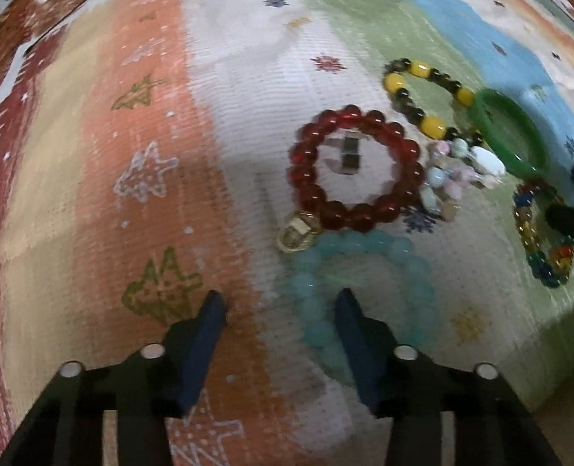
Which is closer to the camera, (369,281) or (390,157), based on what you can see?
(369,281)

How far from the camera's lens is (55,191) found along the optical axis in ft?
0.479

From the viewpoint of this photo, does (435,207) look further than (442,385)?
Yes

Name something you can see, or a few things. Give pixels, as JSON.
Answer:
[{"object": "pale blue bracelet", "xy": [363, 289]}]

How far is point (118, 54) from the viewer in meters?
0.194

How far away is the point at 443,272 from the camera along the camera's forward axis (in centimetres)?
11.9

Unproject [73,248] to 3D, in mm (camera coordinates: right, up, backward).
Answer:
(-121, -9, -130)

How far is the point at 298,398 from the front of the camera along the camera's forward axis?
0.101 meters

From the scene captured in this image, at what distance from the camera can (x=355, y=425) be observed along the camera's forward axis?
0.095 meters

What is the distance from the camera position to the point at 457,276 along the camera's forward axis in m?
0.117

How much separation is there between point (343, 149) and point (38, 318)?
19.9cm

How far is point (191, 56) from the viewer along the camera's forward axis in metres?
0.179

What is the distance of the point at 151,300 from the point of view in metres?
0.119

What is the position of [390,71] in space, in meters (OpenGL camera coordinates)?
(0.073, 0.111, -0.168)

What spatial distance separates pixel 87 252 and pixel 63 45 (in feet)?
1.082

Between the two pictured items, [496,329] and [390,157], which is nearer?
[496,329]

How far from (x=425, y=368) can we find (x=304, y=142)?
0.117 metres

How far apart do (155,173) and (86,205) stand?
0.049 metres
